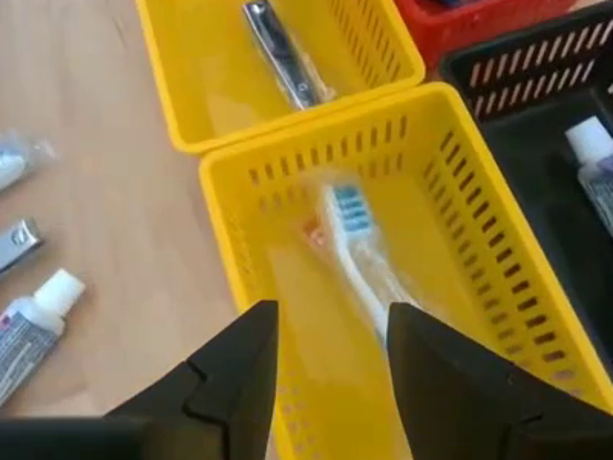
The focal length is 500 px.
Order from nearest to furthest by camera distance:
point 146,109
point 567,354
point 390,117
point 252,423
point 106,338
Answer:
point 252,423 < point 567,354 < point 390,117 < point 106,338 < point 146,109

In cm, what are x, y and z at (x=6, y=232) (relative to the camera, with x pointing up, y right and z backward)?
(-0.1, -15.0, -24.4)

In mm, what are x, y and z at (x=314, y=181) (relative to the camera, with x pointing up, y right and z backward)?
(22, 4, -232)

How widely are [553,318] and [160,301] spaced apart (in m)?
0.17

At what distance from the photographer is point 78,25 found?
0.31 meters

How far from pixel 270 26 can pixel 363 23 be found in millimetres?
55

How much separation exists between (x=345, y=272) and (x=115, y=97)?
179 mm

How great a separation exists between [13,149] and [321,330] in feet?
0.63

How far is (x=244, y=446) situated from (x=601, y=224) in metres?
0.23

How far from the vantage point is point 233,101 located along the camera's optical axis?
0.915ft

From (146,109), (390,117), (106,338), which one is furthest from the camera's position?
(146,109)

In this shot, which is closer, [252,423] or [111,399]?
[252,423]

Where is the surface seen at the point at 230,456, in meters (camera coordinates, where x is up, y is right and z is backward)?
(-0.028, -0.009, -0.060)

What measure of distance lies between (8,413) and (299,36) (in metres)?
0.25

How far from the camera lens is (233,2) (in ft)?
1.00

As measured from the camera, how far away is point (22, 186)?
0.27m

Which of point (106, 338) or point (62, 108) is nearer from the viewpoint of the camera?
point (106, 338)

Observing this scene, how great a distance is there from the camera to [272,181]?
8.88 inches

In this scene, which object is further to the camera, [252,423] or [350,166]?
[350,166]

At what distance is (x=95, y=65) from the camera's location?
296 mm

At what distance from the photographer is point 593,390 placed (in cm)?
17.0

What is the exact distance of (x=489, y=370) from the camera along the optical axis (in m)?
0.07

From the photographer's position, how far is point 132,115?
28.2 cm
